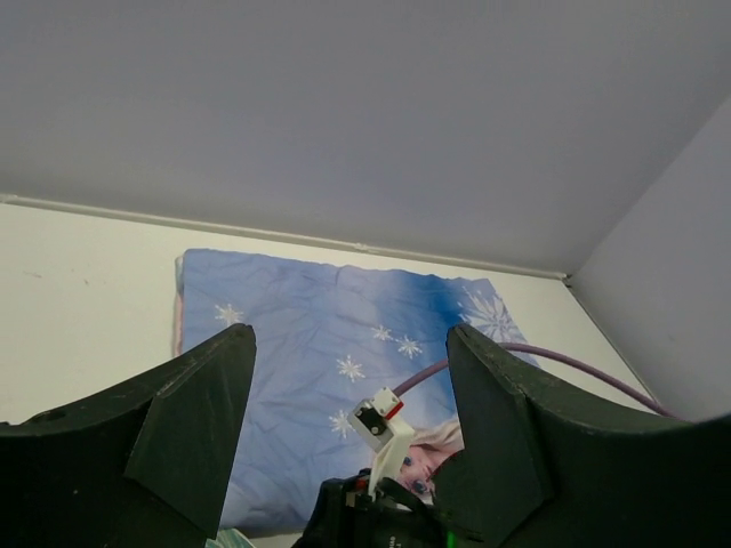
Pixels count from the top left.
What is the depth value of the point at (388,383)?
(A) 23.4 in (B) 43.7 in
A
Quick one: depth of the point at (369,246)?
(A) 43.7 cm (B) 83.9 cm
B
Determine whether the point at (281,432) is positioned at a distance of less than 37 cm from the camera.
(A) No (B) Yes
A
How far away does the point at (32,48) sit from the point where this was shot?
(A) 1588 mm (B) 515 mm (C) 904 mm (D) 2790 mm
B
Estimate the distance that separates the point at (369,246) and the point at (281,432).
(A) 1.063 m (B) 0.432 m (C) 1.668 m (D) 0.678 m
B
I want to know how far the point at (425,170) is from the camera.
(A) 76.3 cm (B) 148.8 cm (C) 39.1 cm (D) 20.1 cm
A
